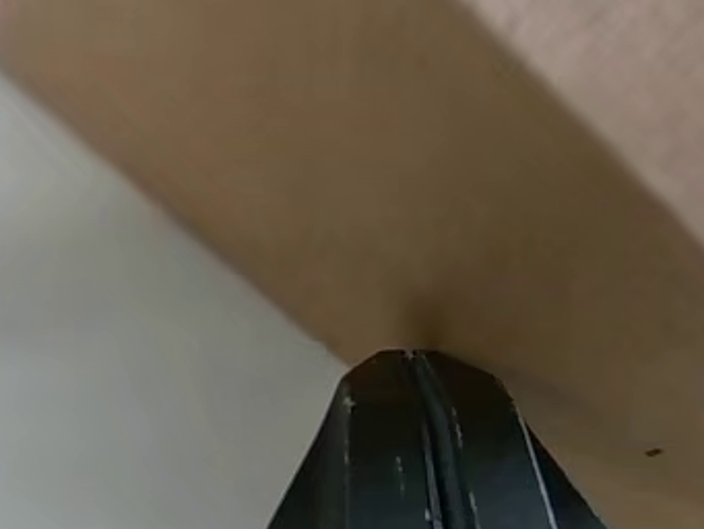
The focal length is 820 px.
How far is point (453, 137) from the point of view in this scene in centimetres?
6.7

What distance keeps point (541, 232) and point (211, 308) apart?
4.9 cm

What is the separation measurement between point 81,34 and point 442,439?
2.08 inches

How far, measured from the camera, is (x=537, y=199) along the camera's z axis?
68 mm

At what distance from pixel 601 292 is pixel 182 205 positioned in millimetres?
51

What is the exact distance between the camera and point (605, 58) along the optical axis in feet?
0.21

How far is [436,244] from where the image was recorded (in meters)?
0.08

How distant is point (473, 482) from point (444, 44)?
0.111 feet

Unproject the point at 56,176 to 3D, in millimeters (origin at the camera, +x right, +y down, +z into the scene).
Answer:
(-36, -11, 101)

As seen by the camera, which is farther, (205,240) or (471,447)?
(205,240)

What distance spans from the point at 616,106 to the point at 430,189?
1.7 centimetres

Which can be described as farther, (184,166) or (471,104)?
(184,166)

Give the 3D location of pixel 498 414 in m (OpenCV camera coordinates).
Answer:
(0.013, 0.013, 0.072)

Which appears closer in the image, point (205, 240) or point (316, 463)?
point (316, 463)

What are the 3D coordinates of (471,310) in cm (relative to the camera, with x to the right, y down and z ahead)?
(1.2, 0.5, 8.3)

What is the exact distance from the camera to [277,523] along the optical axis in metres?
0.07

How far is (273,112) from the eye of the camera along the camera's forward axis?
0.07m

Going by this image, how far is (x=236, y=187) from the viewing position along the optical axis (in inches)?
3.47

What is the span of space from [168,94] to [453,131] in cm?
3.1

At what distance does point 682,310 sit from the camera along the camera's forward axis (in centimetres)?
6.9

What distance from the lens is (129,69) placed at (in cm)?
8.2
